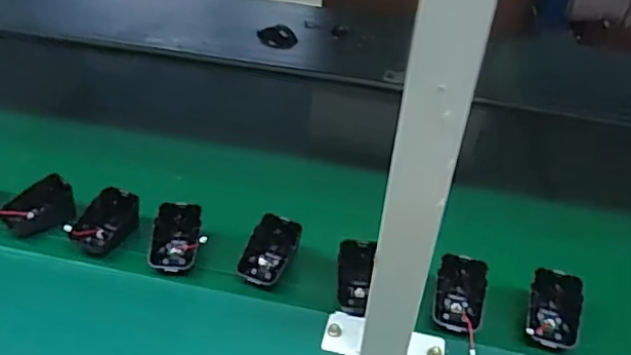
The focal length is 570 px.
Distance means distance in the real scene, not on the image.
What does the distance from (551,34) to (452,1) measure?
1529 mm

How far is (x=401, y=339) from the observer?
0.460 meters

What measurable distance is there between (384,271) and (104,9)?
41.07 inches

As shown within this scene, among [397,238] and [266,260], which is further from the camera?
[266,260]

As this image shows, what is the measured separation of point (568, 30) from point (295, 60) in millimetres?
932

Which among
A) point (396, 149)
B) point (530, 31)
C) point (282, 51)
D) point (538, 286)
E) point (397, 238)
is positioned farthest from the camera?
point (530, 31)

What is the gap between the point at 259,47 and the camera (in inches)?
41.98

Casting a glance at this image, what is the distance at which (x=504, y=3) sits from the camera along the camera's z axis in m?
1.827

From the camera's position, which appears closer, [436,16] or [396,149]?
[436,16]

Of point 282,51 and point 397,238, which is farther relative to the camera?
point 282,51

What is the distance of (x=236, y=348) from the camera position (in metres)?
0.514

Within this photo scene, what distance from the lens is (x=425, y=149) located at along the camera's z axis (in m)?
0.351

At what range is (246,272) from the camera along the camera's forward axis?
1.854 feet

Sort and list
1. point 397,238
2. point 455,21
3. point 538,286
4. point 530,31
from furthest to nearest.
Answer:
point 530,31 → point 538,286 → point 397,238 → point 455,21

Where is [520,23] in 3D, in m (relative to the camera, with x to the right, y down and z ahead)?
(0.648, -0.487, 1.801)

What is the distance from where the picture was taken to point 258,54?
3.445 ft

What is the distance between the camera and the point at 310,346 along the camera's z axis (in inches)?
19.72

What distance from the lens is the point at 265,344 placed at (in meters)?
0.511

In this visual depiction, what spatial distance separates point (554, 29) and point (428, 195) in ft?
4.840

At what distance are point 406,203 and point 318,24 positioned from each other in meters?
0.846

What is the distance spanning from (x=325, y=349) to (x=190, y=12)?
874mm

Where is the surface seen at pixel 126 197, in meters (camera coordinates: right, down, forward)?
(-0.201, 0.021, 0.608)

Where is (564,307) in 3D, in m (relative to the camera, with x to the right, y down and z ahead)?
(0.234, 0.121, 0.535)
